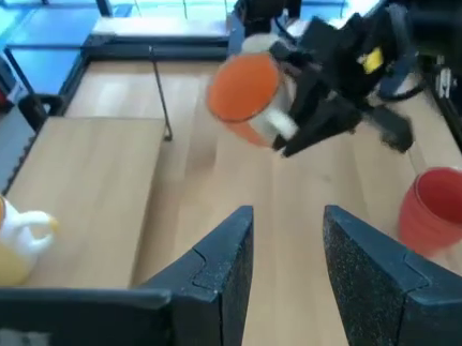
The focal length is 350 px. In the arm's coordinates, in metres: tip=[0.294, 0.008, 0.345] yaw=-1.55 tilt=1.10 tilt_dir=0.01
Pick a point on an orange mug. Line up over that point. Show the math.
Orange mug: pixel (248, 94)
Going straight down, the gripper lands: below the picture
Error right in the picture ≈ -0.017 m
Error up in the picture ≈ 0.237 m
Picture right, in the arm's axes = (cos(yaw), sin(yaw)) = (cos(-1.55), sin(-1.55)) = (0.021, -1.000)
Picture up, in the arm's axes = (-sin(yaw), cos(yaw)) = (1.000, 0.021)
Move = error right × picture right + error up × picture up = -0.017 × (0.021, -1.000) + 0.237 × (1.000, 0.021) = (0.237, 0.022) m
New position = tip + move = (0.294, 0.008) + (0.237, 0.022) = (0.531, 0.030) m
Length of the move = √(0.237² + 0.022²) = 0.238 m
Lined up before the move (within 0.02 m)? 0.238 ≥ 0.02, so no
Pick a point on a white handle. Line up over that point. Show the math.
White handle: pixel (279, 118)
Going straight down, the gripper lands: below the picture
Error right in the picture ≈ 0.015 m
Error up in the picture ≈ 0.213 m
Picture right, in the arm's axes = (cos(yaw), sin(yaw)) = (cos(-1.55), sin(-1.55)) = (0.021, -1.000)
Picture up, in the arm's axes = (-sin(yaw), cos(yaw)) = (1.000, 0.021)
Move = error right × picture right + error up × picture up = 0.015 × (0.021, -1.000) + 0.213 × (1.000, 0.021) = (0.213, -0.011) m
New position = tip + move = (0.294, 0.008) + (0.213, -0.011) = (0.507, -0.003) m
Length of the move = √(0.213² + (-0.011)²) = 0.213 m
Lined up before the move (within 0.02 m)? 0.213 ≥ 0.02, so no
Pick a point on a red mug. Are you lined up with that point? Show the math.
Red mug: pixel (446, 204)
Going straight down, the gripper lands: below the picture
Error right in the picture ≈ 0.247 m
Error up in the picture ≈ 0.208 m
Picture right, in the arm's axes = (cos(yaw), sin(yaw)) = (cos(-1.55), sin(-1.55)) = (0.021, -1.000)
Picture up, in the arm's axes = (-sin(yaw), cos(yaw)) = (1.000, 0.021)
Move = error right × picture right + error up × picture up = 0.247 × (0.021, -1.000) + 0.208 × (1.000, 0.021) = (0.213, -0.243) m
New position = tip + move = (0.294, 0.008) + (0.213, -0.243) = (0.507, -0.235) m
Length of the move = √(0.213² + (-0.243)²) = 0.323 m
Lined up (within 0.02 m)? 0.323 ≥ 0.02, so no
